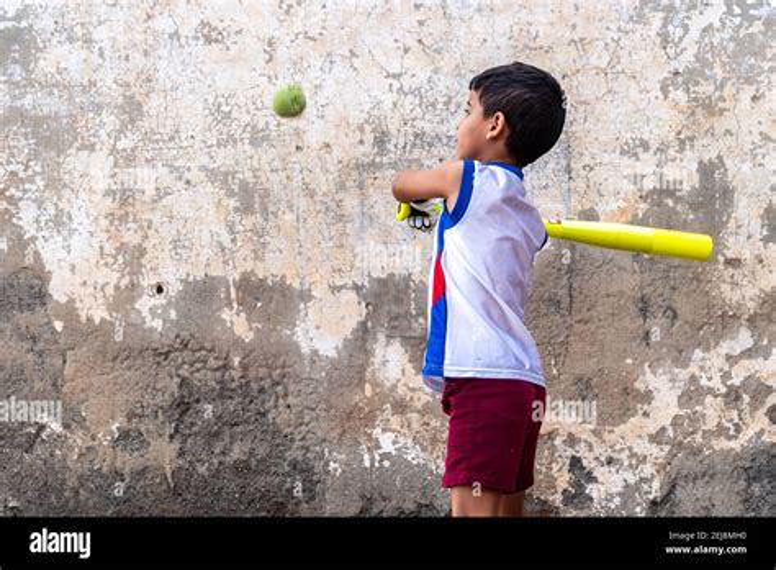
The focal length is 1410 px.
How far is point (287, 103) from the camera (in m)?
4.309
